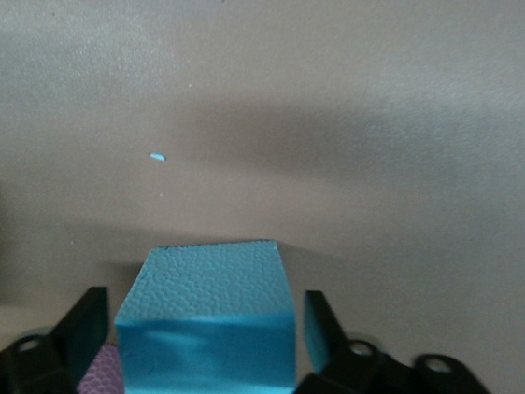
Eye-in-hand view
**So how far away from us is the blue block in this picture, in centimetres? Format: JSON**
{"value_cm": 11.8}

